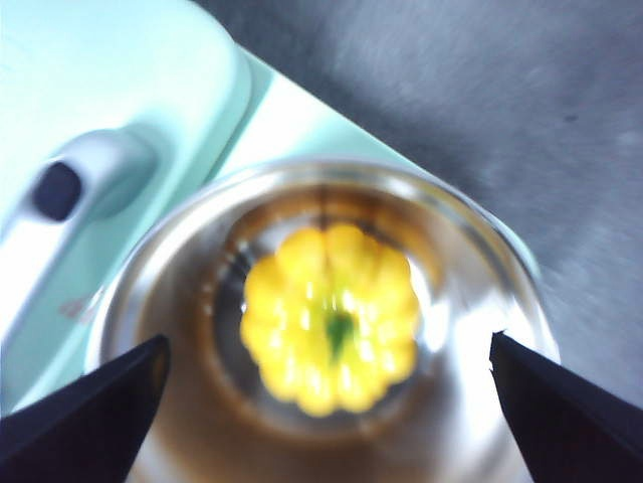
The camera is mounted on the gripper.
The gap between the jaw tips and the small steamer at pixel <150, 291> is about 7 centimetres.
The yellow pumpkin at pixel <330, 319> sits 6 centimetres from the gripper's fingertips.
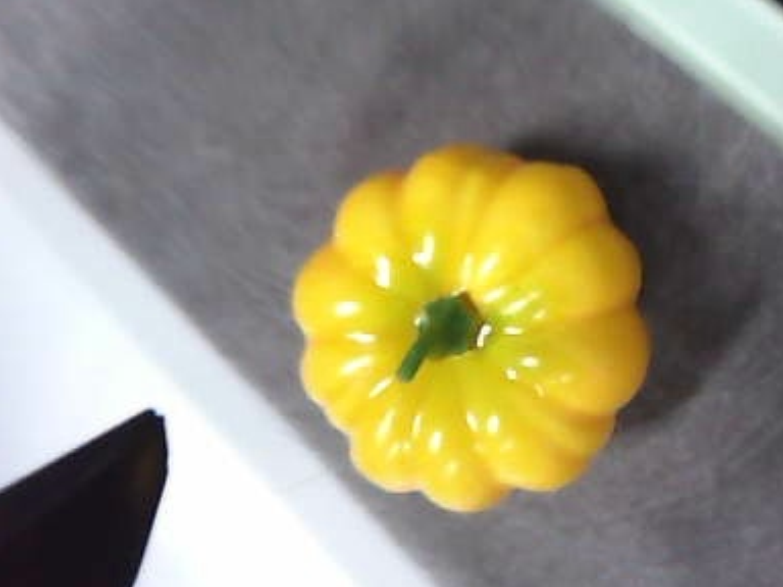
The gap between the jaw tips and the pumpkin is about 7 centimetres.
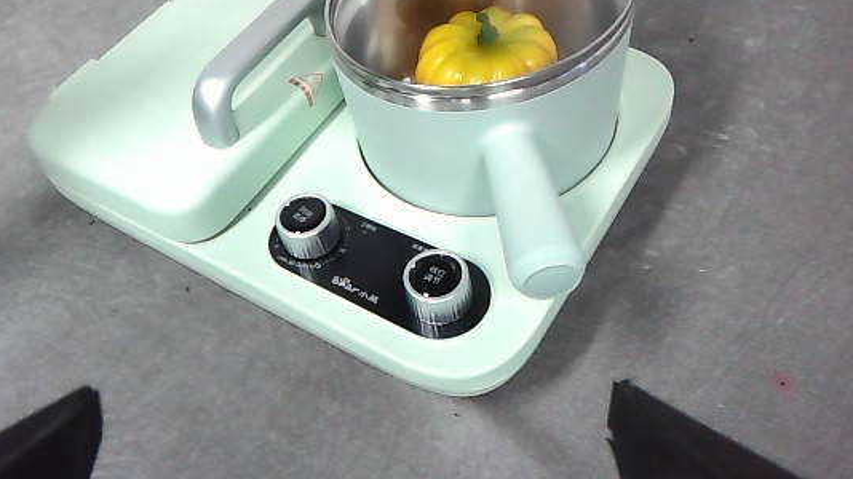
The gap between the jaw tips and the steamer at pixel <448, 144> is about 24 centimetres.
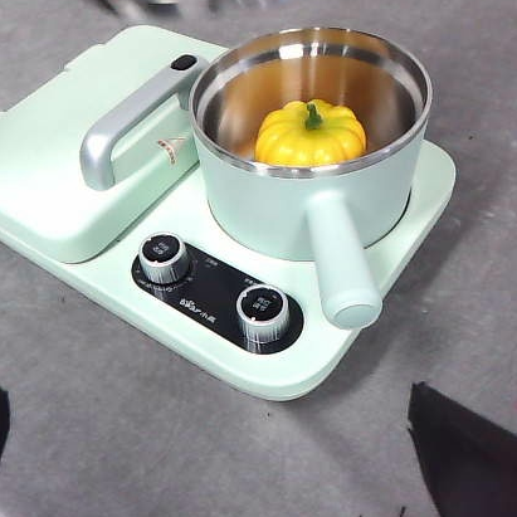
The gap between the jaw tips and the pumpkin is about 31 centimetres.
